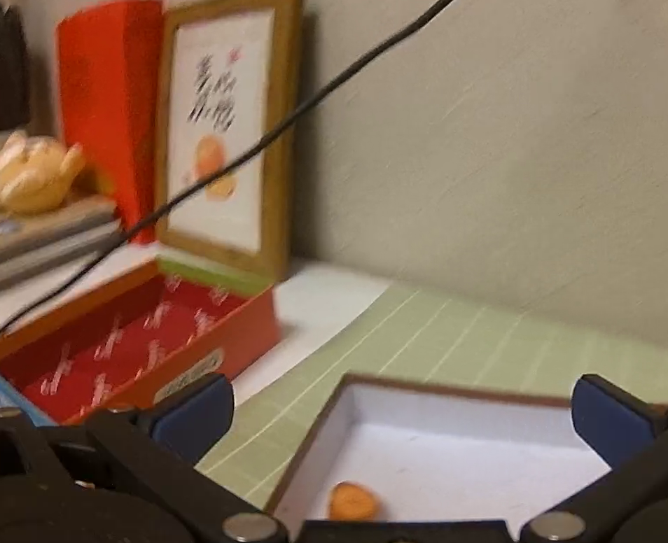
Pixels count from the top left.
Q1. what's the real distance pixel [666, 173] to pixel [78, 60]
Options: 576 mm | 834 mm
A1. 834 mm

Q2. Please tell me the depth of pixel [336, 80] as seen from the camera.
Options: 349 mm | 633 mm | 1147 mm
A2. 349 mm

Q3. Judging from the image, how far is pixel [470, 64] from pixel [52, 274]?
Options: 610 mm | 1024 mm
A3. 610 mm

